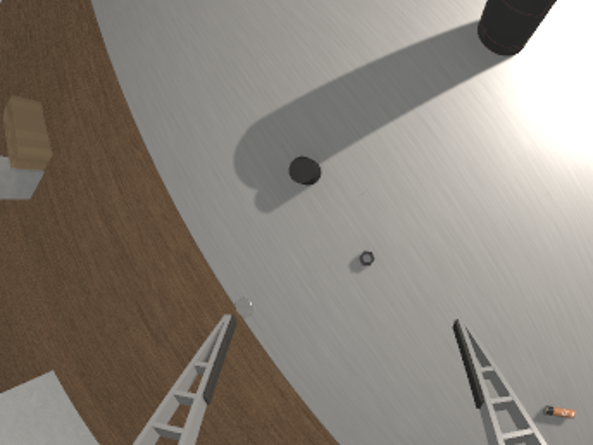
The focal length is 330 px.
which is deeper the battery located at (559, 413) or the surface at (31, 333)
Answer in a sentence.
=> That would be the surface at (31, 333).
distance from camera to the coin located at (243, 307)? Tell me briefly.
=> 0.350 metres from the camera.
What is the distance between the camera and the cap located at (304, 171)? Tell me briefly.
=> Depth: 0.300 metres.
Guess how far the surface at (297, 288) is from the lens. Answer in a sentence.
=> The surface at (297, 288) sits about 0.332 metres away.
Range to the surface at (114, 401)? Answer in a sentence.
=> The surface at (114, 401) sits about 1.517 metres away.
